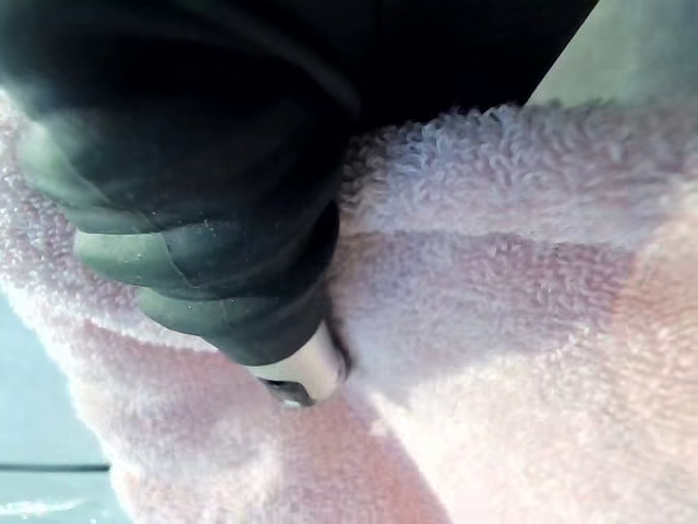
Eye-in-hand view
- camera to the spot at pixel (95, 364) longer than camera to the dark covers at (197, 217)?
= yes
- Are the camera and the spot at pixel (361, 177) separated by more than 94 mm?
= no
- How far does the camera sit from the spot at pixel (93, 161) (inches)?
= 1.7
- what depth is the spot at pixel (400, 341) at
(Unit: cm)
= 9.0
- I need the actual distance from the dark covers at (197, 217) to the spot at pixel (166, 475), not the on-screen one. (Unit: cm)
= 9.8
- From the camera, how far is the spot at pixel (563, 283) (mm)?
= 71
